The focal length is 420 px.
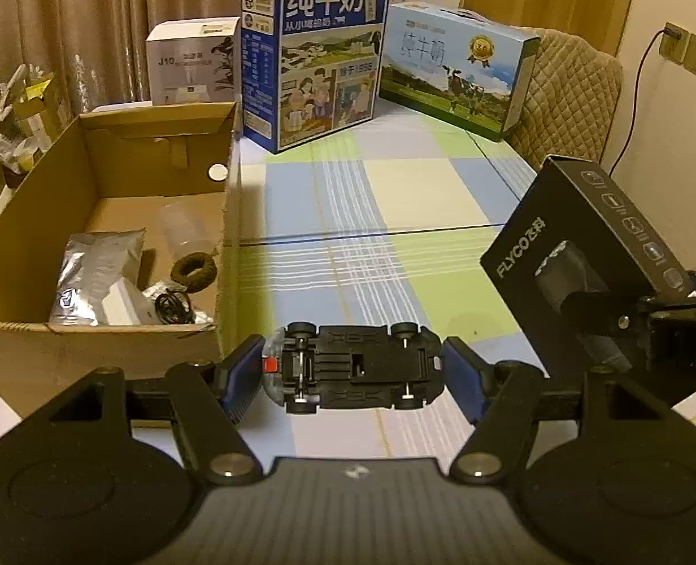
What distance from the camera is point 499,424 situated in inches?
2.87

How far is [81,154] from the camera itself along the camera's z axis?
43.2 cm

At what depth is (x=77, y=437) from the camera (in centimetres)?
6.1

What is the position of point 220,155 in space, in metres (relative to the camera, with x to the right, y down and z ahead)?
(-0.162, -0.157, 0.494)

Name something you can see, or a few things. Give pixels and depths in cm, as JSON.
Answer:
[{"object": "black toy car", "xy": [354, 370], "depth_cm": 14.4}, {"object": "open cardboard box", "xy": [86, 331], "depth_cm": 21.1}, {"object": "blue milk carton box", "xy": [314, 60], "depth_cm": 55.1}, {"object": "light-blue milk box", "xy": [459, 68], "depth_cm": 67.2}, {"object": "quilted chair", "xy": [571, 99], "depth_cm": 86.2}, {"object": "white box", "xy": [193, 62], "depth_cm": 52.2}]

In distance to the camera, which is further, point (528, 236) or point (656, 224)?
point (656, 224)

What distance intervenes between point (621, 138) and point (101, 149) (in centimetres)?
117.9

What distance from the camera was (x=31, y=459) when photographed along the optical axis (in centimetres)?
5.2

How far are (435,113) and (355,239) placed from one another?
0.41 meters

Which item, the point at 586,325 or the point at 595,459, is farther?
the point at 586,325

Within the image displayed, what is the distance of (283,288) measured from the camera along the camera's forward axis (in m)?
0.43

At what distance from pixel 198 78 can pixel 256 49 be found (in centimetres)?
9.9

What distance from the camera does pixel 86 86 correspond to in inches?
53.66

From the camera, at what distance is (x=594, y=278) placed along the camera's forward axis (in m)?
0.16

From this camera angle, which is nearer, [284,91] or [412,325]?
[412,325]

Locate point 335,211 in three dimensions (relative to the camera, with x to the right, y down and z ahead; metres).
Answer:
(-0.016, -0.090, 0.530)

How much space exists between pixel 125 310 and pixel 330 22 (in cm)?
48.1

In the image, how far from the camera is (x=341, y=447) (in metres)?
0.32
